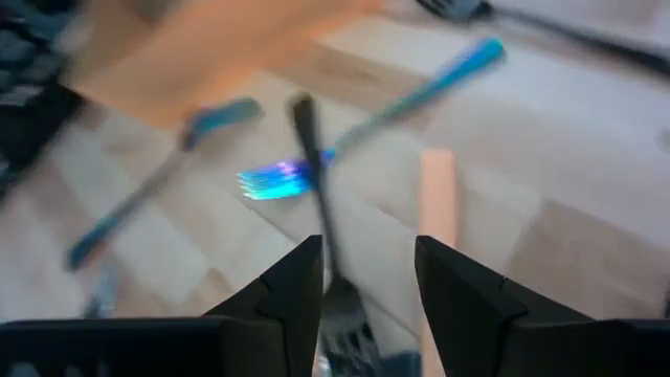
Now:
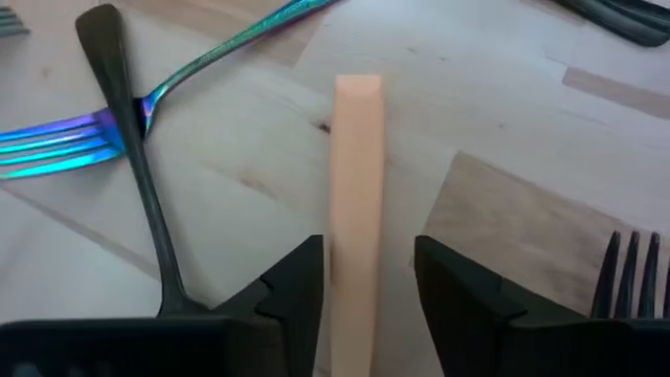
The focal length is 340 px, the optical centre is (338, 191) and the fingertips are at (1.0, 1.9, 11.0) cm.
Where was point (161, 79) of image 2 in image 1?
[336, 139]
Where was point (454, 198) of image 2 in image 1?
[541, 233]
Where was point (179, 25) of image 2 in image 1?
[349, 104]
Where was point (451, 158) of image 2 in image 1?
[538, 201]
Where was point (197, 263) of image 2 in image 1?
[350, 259]
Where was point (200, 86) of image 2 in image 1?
[360, 144]
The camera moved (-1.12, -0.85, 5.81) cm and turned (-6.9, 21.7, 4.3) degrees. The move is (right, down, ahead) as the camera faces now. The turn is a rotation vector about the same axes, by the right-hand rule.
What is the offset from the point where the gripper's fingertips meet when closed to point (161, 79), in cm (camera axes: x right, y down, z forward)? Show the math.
Same point in image 1: (336, 139)
Lens distortion: small
With the camera's turn undone = (336, 139) rotated by (6.9, -21.7, -4.3) degrees = (192, 95)
Parallax in x = 192 − 161 = 31 px
Pixels from centre = 192 − 338 = -146 px
Depth = (focal length × move right − pixels from centre × move ahead) ÷ parallax = (340 × (-1.12) − (-146) × 5.81) ÷ 31 = (-380.8 − (-848.26)) ÷ 31 = 467.46 ÷ 31 = 15.1 cm
Right of the camera = (x − centre x) × depth ÷ focal length = (161 − 338) × 15.1 ÷ 340 = -7.9 cm
Down from the camera = (y − centre y) × depth ÷ focal length = (79 − 191) × 15.1 ÷ 340 = -5.0 cm
From the fingertips = (right, down, depth) − fingertips = (-7.9, -5.0, 15.1) − (1.0, 1.9, 11.0) = (-8.9, -6.9, 4.1) cm
Would the fingertips close on that exact spot? no
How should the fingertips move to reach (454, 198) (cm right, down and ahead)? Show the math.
Same point in image 1: (541, 233)
Lens distortion: small
With the camera's turn undone = (541, 233) rotated by (6.9, -21.7, -4.3) degrees = (393, 180)
Parallax in x = 393 − 454 = -61 px
Pixels from centre = 393 − 338 = 55 px
Depth = (focal length × move right − pixels from centre × move ahead) ÷ parallax = (340 × (-1.12) − 55 × 5.81) ÷ (-61) = (-380.8 − 319.55) ÷ (-61) = -700.35 ÷ (-61) = 11.5 cm
Right of the camera = (x − centre x) × depth ÷ focal length = (454 − 338) × 11.5 ÷ 340 = 3.9 cm
Down from the camera = (y − centre y) × depth ÷ focal length = (198 − 191) × 11.5 ÷ 340 = 0.2 cm
From the fingertips = (right, down, depth) − fingertips = (3.9, 0.2, 11.5) − (1.0, 1.9, 11.0) = (2.9, -1.7, 0.5) cm
Would the fingertips close on that exact spot? maybe
